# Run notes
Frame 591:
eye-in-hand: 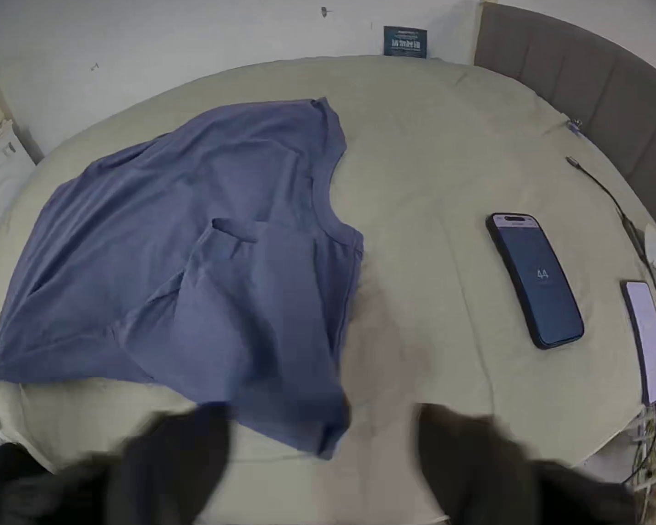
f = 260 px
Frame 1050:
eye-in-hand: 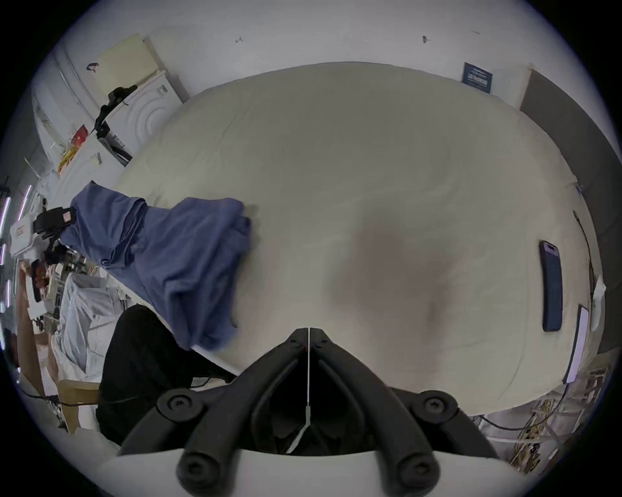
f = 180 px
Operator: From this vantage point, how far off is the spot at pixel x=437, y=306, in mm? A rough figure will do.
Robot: about 161 millimetres
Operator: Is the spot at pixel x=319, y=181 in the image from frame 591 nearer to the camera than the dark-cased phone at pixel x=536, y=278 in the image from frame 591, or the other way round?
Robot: the dark-cased phone at pixel x=536, y=278 in the image from frame 591
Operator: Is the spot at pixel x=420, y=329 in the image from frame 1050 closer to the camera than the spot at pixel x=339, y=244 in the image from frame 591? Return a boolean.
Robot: true
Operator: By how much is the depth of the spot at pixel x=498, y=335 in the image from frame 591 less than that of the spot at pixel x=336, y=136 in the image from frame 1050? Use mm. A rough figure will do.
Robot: 102 millimetres
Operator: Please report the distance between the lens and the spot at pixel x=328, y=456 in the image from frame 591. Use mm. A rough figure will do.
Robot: about 140 millimetres
